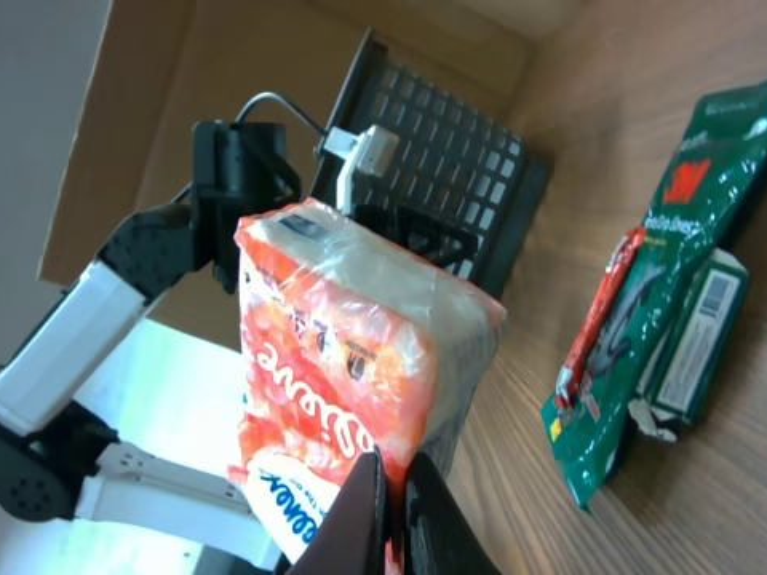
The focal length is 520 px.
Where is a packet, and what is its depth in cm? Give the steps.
Pixel: (743, 117)
Edge pixels: (560, 465), (760, 83)
Size in pixels = √((760 - 560)² + (465 - 83)²) = 431 px
Actual size ≈ 27.9 cm
Distance = focal length · actual size / size in pixels = 520 · 27.9 / 431 = 33.7 cm
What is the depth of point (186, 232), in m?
0.405
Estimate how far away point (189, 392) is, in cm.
260.1
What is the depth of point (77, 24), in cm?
236.0
